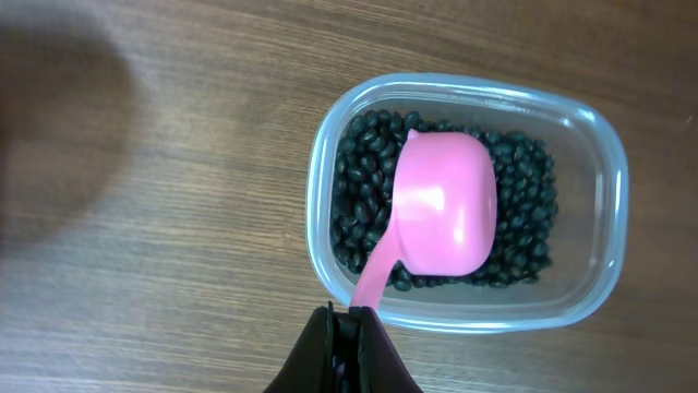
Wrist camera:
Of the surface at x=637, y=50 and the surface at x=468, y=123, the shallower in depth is the surface at x=468, y=123.
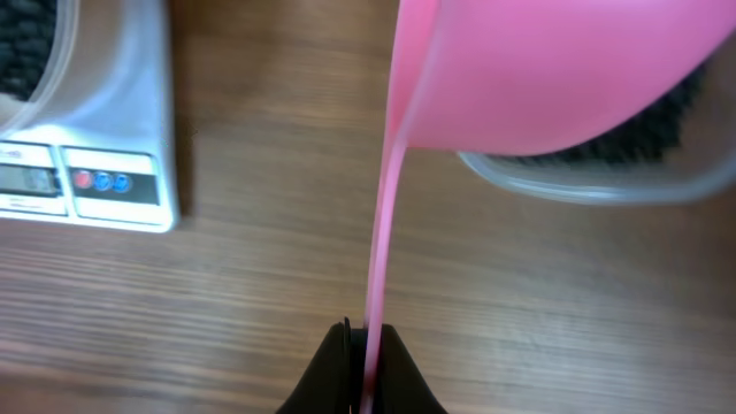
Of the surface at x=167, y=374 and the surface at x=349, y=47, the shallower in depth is the surface at x=349, y=47.
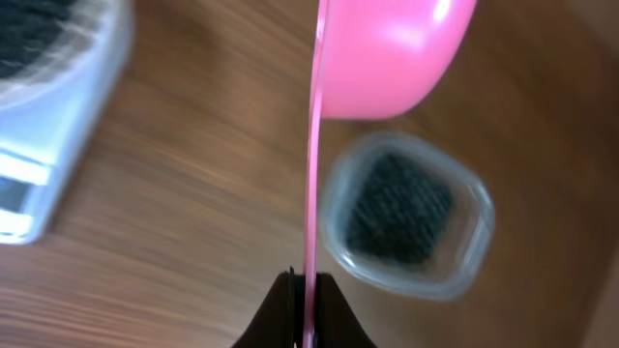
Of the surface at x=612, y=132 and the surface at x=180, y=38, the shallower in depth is the surface at x=180, y=38.
